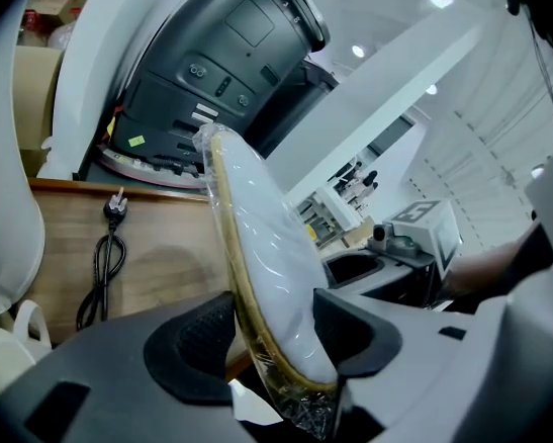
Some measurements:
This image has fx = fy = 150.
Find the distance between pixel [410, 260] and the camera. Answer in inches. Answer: 4.7 inches
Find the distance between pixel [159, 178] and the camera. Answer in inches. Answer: 22.4 inches
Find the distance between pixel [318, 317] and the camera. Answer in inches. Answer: 3.3 inches
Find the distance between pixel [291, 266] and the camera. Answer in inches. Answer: 4.2 inches
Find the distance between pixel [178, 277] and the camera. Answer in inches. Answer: 7.2 inches
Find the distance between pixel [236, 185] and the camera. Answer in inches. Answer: 4.3 inches
